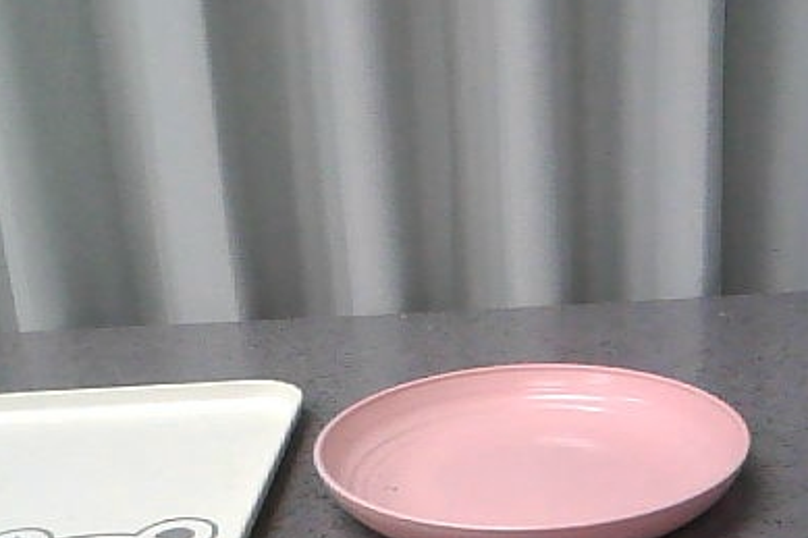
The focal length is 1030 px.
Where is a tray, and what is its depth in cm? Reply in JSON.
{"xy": [28, 524], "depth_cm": 46.2}
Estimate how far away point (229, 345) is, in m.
0.737
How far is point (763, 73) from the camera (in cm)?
81.4
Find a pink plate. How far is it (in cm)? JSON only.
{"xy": [586, 460], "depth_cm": 49.7}
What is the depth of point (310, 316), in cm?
83.5
